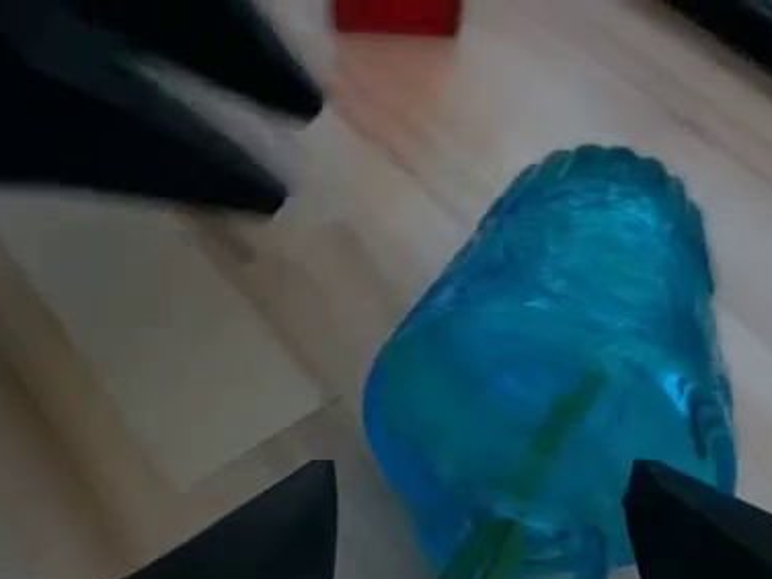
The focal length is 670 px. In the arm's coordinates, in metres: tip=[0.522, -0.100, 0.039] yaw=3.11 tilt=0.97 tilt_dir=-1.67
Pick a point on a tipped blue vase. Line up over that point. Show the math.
Tipped blue vase: pixel (555, 360)
Spot straight below the gripper: (474, 528)
Gap right in the picture ~ 0.010 m
Gap up in the picture ~ 0.019 m
Picture right, in the arm's axes = (cos(yaw), sin(yaw)) = (cos(3.11), sin(3.11)) = (-1.000, 0.032)
Picture up, in the arm's axes = (-sin(yaw), cos(yaw)) = (-0.032, -1.000)
Move = gap right * picture right + gap up * picture up = 0.010 * (-1.000, 0.032) + 0.019 * (-0.032, -1.000) = (-0.011, -0.019) m
New position = tip + move = (0.522, -0.100) + (-0.011, -0.019) = (0.511, -0.119) m
Length of the move = sqrt((-0.011)**2 + (-0.019)**2) = 0.022 m
Lined up before the move (within 0.02 m)? 0.022 >= 0.02, so no
